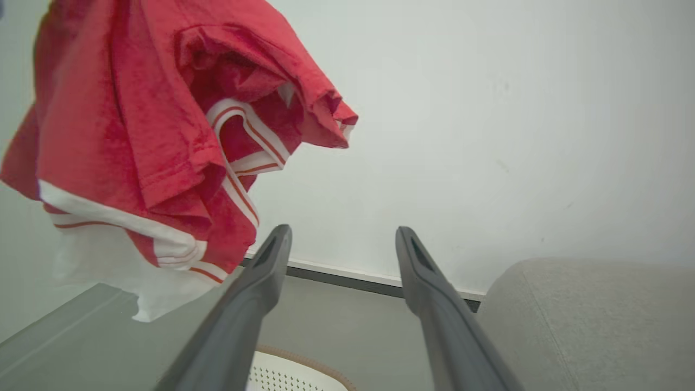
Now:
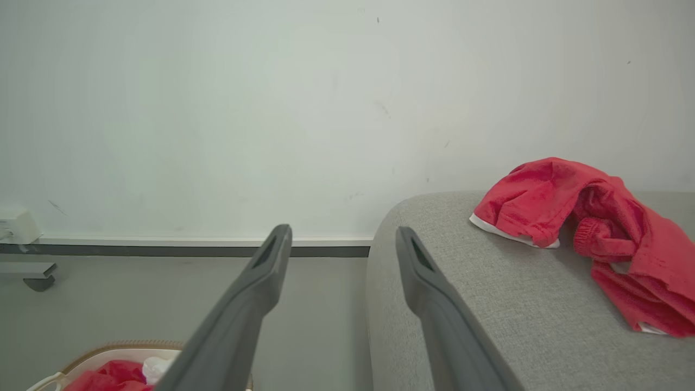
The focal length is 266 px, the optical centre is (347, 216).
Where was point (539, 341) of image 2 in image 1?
out of view
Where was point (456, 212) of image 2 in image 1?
[593, 283]
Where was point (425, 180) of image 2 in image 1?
[539, 240]
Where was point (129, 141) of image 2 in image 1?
[272, 177]
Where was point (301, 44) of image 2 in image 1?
[430, 108]
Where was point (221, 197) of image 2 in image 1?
[333, 231]
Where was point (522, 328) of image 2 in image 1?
out of view
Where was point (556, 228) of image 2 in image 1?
out of view
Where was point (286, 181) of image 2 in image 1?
[393, 224]
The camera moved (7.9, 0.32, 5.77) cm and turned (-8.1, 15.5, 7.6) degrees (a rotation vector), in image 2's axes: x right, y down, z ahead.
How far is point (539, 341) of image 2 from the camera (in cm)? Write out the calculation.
Match in image 1: out of view, so can't triangulate
Depth ≈ 20.6 cm
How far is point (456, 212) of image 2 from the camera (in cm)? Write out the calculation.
Match in image 1: (593, 283)
Lens distortion: too large to triangulate
Depth ≈ 36.9 cm
